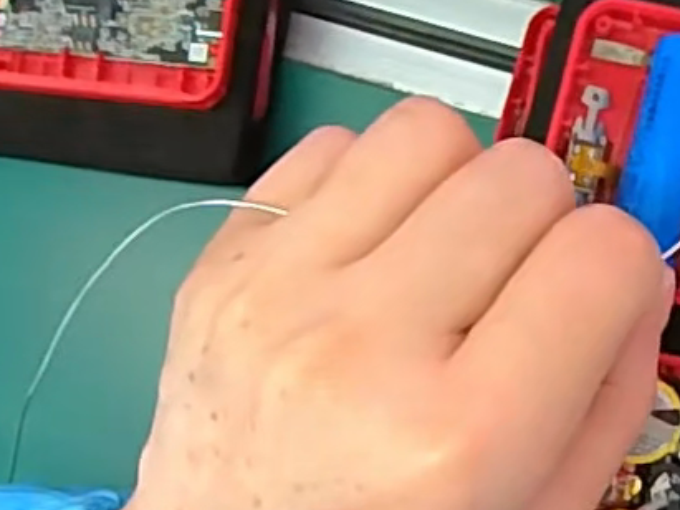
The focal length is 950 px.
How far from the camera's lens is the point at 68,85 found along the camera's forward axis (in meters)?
0.28

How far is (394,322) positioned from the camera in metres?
0.14

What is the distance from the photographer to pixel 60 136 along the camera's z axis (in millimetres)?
290

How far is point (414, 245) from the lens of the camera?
14.3cm

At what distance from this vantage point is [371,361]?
0.13 meters

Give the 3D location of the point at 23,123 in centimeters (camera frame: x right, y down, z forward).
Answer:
(-9.4, -3.9, 29.0)

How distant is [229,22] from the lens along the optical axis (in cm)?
26.8

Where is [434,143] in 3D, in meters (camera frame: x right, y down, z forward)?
(0.015, -0.018, 0.153)

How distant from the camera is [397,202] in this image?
0.15 metres

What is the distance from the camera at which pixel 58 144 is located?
11.45 inches

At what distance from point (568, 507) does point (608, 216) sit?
57mm

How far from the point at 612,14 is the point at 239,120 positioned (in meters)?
0.12

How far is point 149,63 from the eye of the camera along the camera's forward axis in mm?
273

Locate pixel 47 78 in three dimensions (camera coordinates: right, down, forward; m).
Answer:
(-0.083, -0.050, 0.277)
